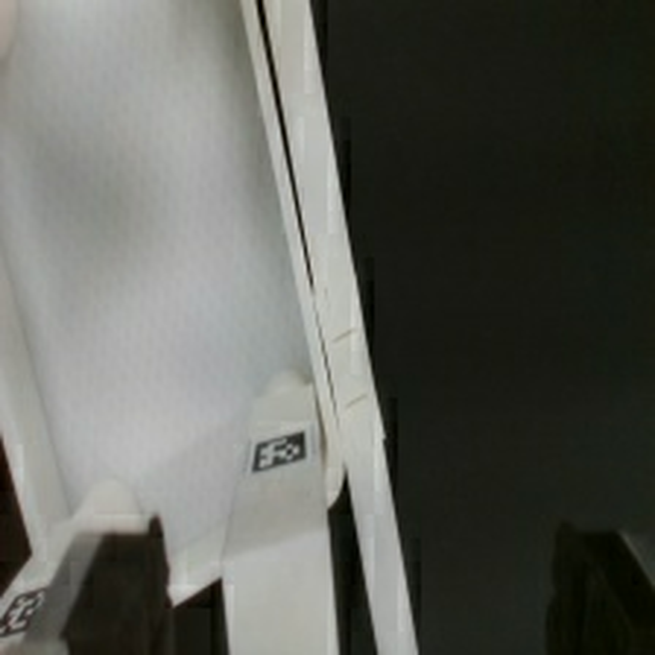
**Report the depth value at the surface at (603,399).
(A) 6.7cm
(B) 27.6cm
(C) 13.6cm
(D) 56.0cm**
(B) 27.6cm

**What's farther from the viewpoint: the surface at (399,191) or the surface at (13,597)?
(A) the surface at (13,597)
(B) the surface at (399,191)**
(B) the surface at (399,191)

**Who is nearer to the camera, the surface at (364,390) or the surface at (536,372)?
(A) the surface at (536,372)
(B) the surface at (364,390)**
(B) the surface at (364,390)

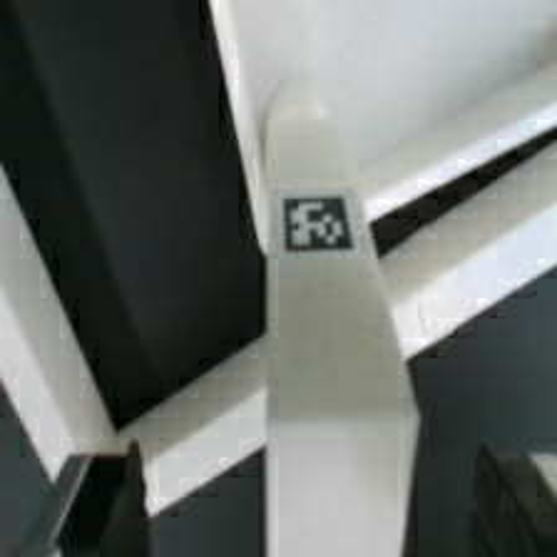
**Report the depth value at the surface at (167,426).
(A) 16.0cm
(B) 23.3cm**
(B) 23.3cm

**What's farther from the viewpoint: the surface at (207,491) or the surface at (108,304)?
(A) the surface at (108,304)
(B) the surface at (207,491)**
(B) the surface at (207,491)

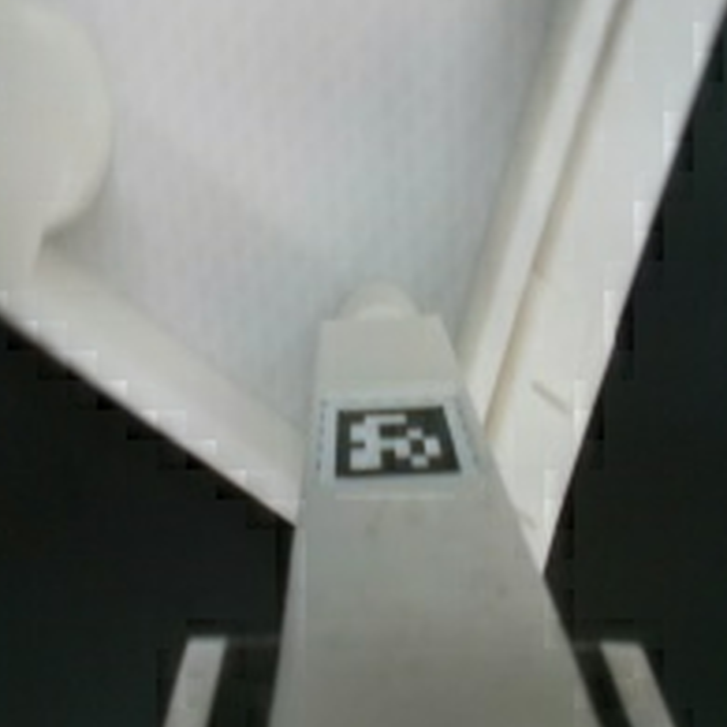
**Report the depth value at the surface at (95,613).
(A) 19.1cm
(B) 10.4cm
(C) 65.0cm
(D) 35.2cm**
(A) 19.1cm

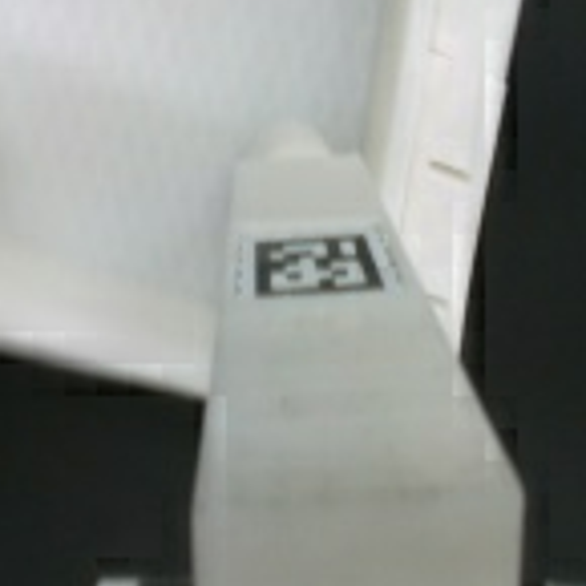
**Report the depth value at the surface at (325,94).
(A) 35.7cm
(B) 9.8cm
(C) 5.1cm
(D) 18.7cm**
(D) 18.7cm

